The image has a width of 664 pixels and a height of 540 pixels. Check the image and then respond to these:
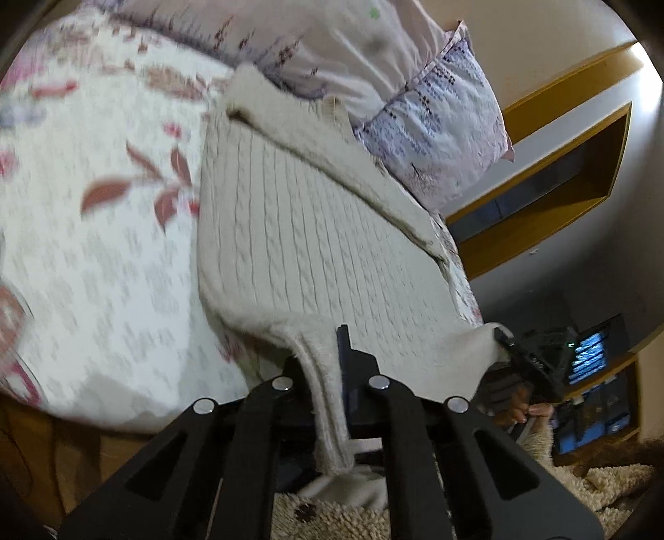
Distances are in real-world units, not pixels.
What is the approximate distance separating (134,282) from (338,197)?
22.9 centimetres

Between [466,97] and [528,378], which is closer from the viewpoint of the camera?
[528,378]

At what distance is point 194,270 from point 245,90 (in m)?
0.211

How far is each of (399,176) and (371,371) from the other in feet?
1.957

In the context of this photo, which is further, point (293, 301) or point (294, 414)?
point (293, 301)

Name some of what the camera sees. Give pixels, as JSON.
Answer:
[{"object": "floral bedsheet", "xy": [104, 258]}, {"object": "shaggy beige rug", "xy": [340, 515]}, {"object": "lit screen", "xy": [589, 353]}, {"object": "cream cable-knit sweater", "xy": [299, 233]}]

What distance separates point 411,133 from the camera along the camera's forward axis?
48.5cm

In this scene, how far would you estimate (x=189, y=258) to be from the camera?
0.412ft

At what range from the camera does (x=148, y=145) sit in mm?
125

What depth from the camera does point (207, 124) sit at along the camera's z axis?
180mm

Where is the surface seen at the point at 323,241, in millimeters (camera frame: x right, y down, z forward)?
(-6, -26, 216)

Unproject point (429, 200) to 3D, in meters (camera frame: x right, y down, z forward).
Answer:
(0.279, -0.204, 0.666)

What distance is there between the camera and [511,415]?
286 mm

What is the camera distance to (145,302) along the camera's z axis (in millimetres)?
97

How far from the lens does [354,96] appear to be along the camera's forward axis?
360 millimetres

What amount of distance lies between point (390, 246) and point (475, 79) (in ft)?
1.615

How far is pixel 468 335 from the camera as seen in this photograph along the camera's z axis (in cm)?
32.6
